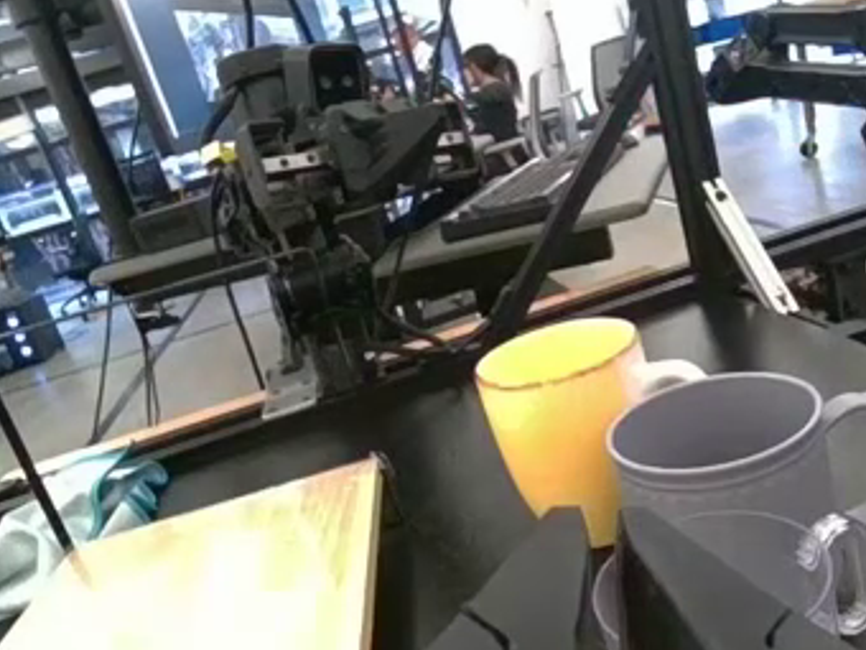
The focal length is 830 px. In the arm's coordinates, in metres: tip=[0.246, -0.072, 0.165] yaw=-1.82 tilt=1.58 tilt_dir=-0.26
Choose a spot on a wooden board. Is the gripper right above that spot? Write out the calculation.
Wooden board: pixel (199, 615)
Where the gripper would land: below the picture
Gap right in the picture ≈ -0.207 m
Gap up in the picture ≈ 0.247 m
Picture right, in the arm's axes = (cos(yaw), sin(yaw)) = (cos(-1.82), sin(-1.82)) = (-0.247, -0.969)
Picture up, in the arm's axes = (-sin(yaw), cos(yaw)) = (0.969, -0.247)
Move = gap right × picture right + gap up × picture up = -0.207 × (-0.247, -0.969) + 0.247 × (0.969, -0.247) = (0.290, 0.140) m
Target = tip + move = (0.246, -0.072) + (0.290, 0.140) = (0.536, 0.068) m
Distance to move = √(0.290² + 0.140²) = 0.322 m
Lined up (within 0.02 m)? 0.322 ≥ 0.02, so no
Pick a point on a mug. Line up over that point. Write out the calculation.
Mug: pixel (566, 373)
Where the gripper would land: below the picture
Gap right in the picture ≈ -0.007 m
Gap up in the picture ≈ 0.275 m
Picture right, in the arm's axes = (cos(yaw), sin(yaw)) = (cos(-1.82), sin(-1.82)) = (-0.247, -0.969)
Picture up, in the arm's axes = (-sin(yaw), cos(yaw)) = (0.969, -0.247)
Move = gap right × picture right + gap up × picture up = -0.007 × (-0.247, -0.969) + 0.275 × (0.969, -0.247) = (0.268, -0.061) m
Target = tip + move = (0.246, -0.072) + (0.268, -0.061) = (0.514, -0.133) m
Distance to move = √(0.268² + (-0.061)²) = 0.275 m
Lined up to begin with (within 0.02 m)? 0.275 ≥ 0.02, so no
